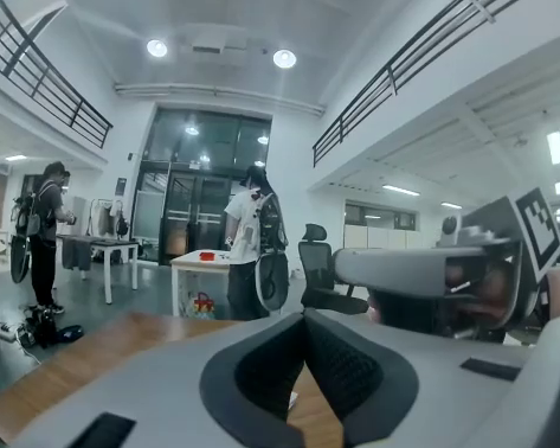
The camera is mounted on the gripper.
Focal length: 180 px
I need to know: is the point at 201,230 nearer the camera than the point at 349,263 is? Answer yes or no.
no
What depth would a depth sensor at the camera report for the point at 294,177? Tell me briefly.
It's 4.70 m away.
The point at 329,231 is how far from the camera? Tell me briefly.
Maybe 4.83 m.
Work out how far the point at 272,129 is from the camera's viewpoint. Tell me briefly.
Around 4.61 m.
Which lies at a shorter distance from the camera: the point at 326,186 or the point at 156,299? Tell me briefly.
The point at 156,299 is nearer the lens.
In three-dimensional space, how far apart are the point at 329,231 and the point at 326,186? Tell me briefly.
They're about 1.29 m apart.
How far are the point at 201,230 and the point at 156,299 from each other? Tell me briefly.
I get 2.38 m.
